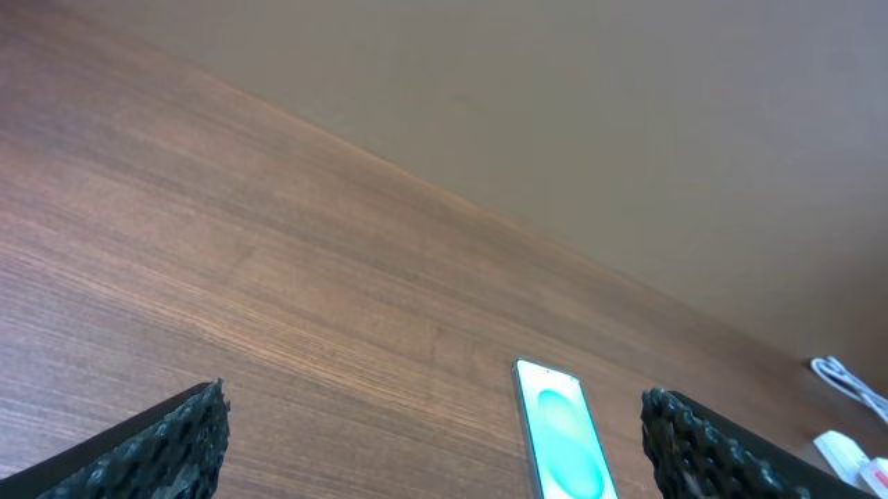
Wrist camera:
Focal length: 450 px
Input: In this wrist-cam shot, is the phone at column 569, row 465 on the left or the right side of the fingers?
Output: right
Input: Please report the up or down distance, in the wrist camera image, between the gripper's pointing line and the phone at column 569, row 465. [inches] Number only. Count down as positive.
Output: 8.3
Input: How far forward must the end effector still travel before its fingertips draw even with the phone at column 569, row 465? [inches] Number only.
Output: 6.0
